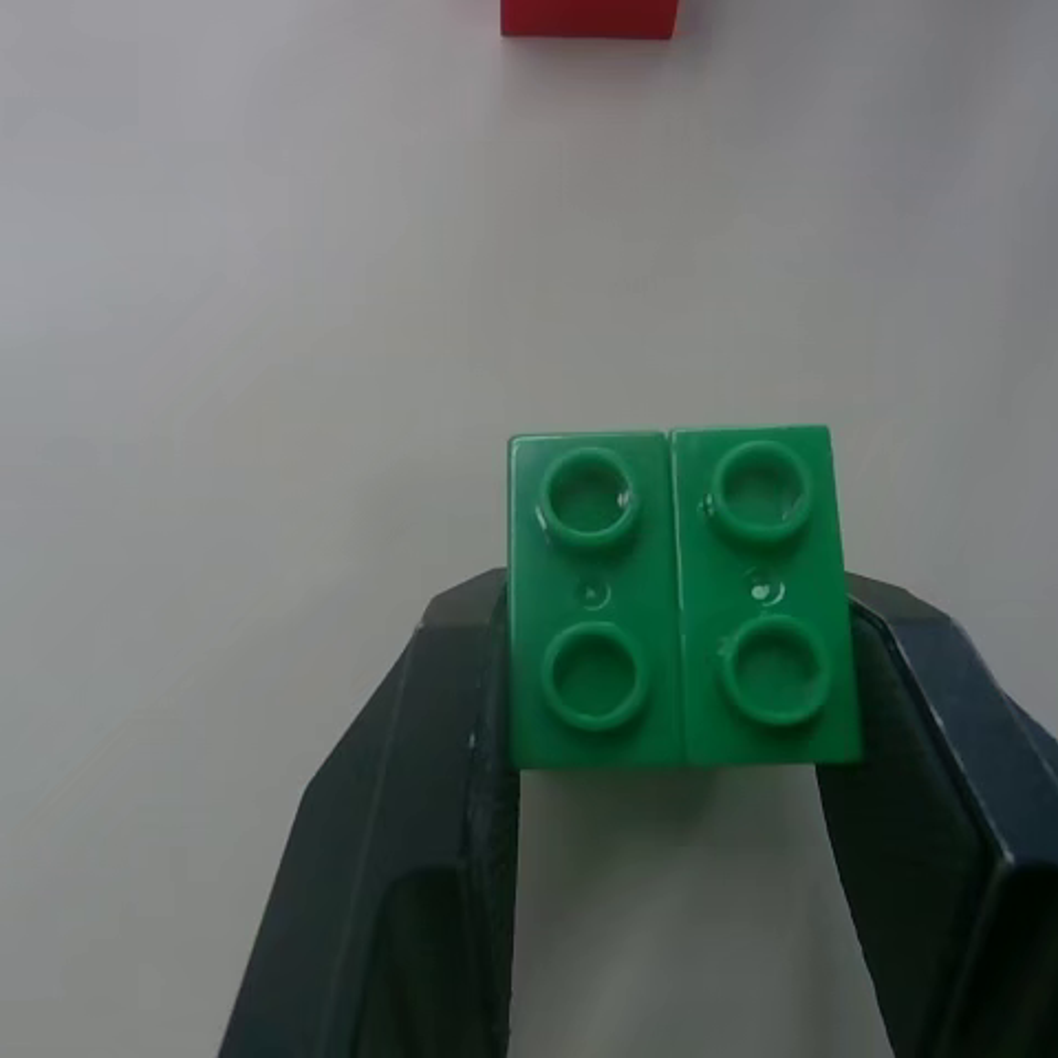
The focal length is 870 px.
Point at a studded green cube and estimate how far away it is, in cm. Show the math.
Position in the image: (677, 574)
Edge pixels: (511, 602), (846, 594)
Size in pixels = √((846 - 511)² + (602 - 594)²) = 335 px
True size ≈ 3.1 cm
Depth = focal length × true size / size in pixels = 870 × 3.1 / 335 = 8.1 cm
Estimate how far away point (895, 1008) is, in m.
0.074
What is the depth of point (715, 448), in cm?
8.4
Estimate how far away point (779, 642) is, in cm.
7.9
